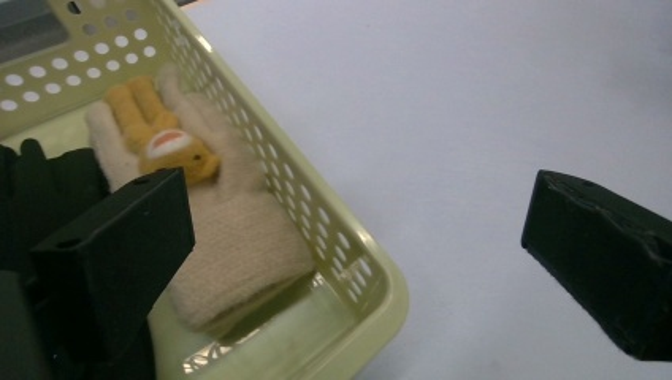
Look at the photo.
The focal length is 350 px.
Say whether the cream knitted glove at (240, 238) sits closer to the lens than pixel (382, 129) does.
yes
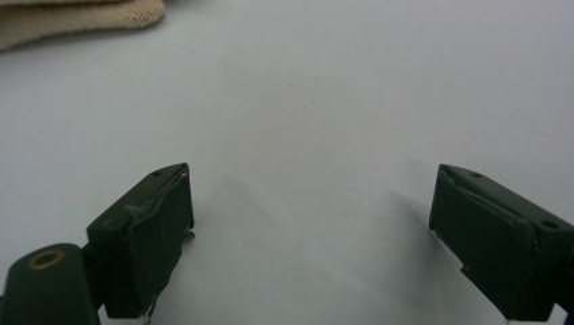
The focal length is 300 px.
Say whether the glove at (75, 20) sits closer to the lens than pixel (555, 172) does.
no
